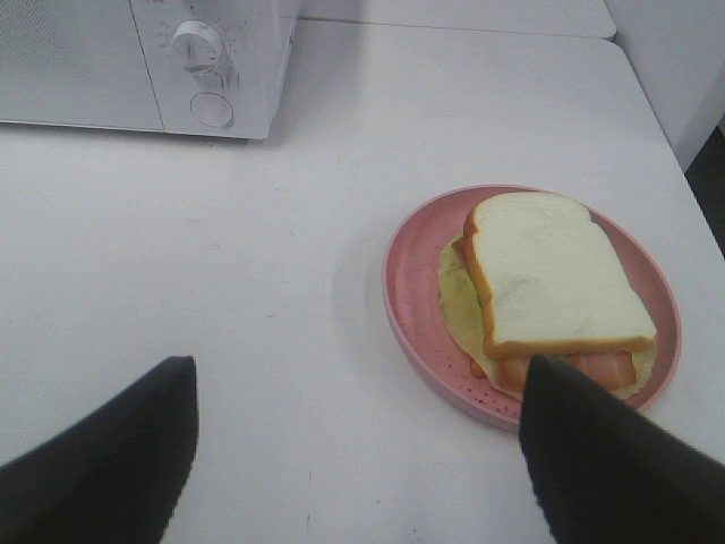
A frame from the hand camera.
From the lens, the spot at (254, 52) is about 44.6 centimeters away.
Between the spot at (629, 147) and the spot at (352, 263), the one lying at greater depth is the spot at (629, 147).
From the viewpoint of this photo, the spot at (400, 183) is 51.0 centimeters away.
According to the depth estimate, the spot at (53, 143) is 52.0 centimeters from the camera.
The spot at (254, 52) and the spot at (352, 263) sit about 18.2 centimeters from each other.
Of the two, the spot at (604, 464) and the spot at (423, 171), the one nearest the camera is the spot at (604, 464).
